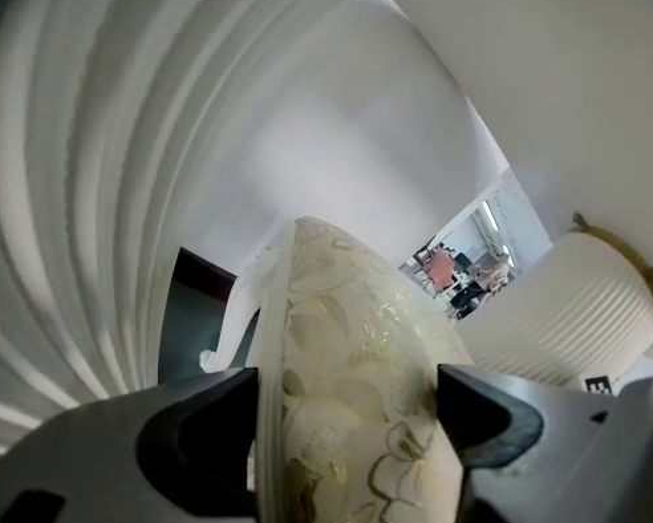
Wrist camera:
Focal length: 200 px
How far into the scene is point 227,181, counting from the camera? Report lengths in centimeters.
39.4 centimeters.

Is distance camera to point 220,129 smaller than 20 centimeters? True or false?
False.

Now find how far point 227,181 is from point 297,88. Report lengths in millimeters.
230 millimeters.

